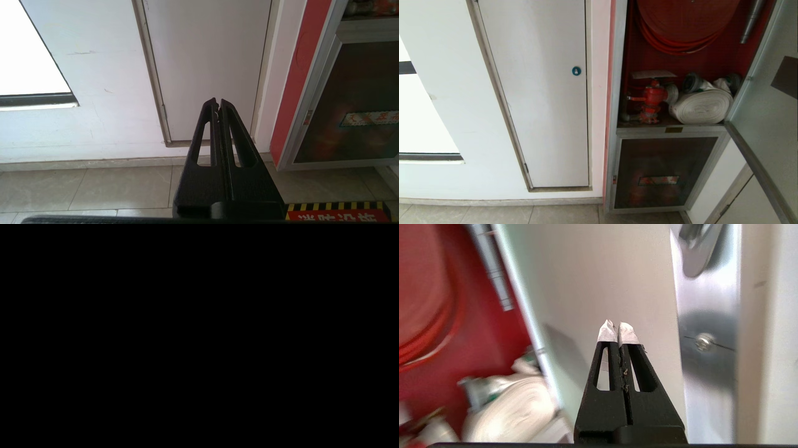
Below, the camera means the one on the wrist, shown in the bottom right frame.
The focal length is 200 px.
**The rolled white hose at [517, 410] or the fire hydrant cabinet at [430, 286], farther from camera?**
rolled white hose

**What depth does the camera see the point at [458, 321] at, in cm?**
53.8

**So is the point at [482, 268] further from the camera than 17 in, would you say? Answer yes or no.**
Yes.

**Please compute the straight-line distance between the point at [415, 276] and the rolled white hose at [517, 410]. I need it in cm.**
43.5

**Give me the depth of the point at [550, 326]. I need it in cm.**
53.8

